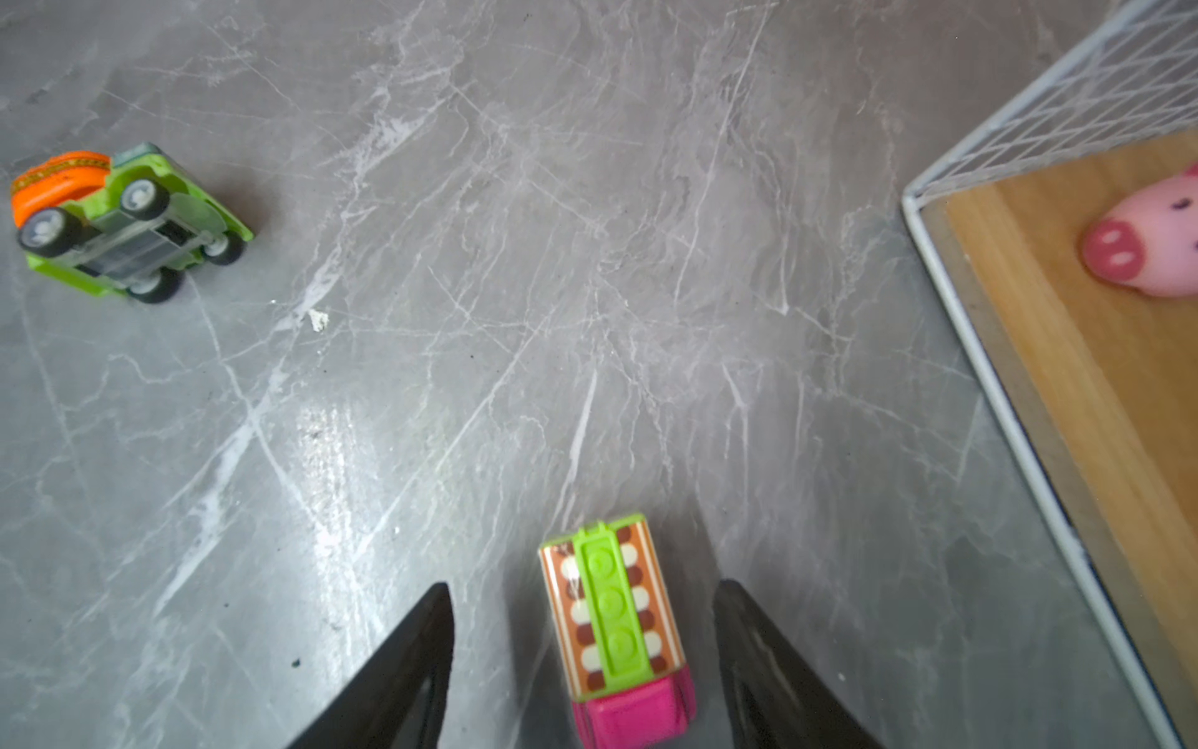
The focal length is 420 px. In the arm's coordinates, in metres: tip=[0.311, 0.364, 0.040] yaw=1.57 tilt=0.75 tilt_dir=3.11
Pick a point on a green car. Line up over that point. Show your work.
Green car: at (118, 222)
Where the gripper would land: (579, 601)
Gap right in the image: about -0.128 m
Gap up in the image: about 0.091 m
Image right, in the arm's axes = (cos(yaw), sin(yaw)) = (cos(1.57), sin(1.57)) = (0.001, 1.000)
Image up, in the arm's axes = (-sin(yaw), cos(yaw)) = (-1.000, 0.001)
Move = gap right * image right + gap up * image up = -0.128 * (0.001, 1.000) + 0.091 * (-1.000, 0.001) = (-0.091, -0.128) m
New position = tip + move = (0.311, 0.364) + (-0.091, -0.128) = (0.220, 0.236) m
Length of the move = sqrt((-0.091)^2 + (-0.128)^2) = 0.157 m
Lined up before the move (within 0.02 m)? 0.157 >= 0.02, so no
